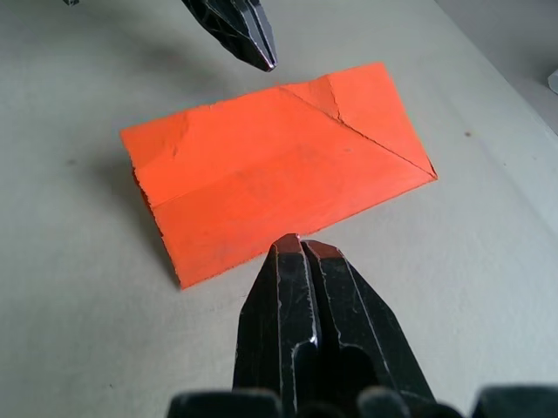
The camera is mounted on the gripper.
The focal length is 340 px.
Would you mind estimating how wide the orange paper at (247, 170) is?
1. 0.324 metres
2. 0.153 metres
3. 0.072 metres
3

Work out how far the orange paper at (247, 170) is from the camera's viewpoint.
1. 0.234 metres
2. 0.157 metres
2

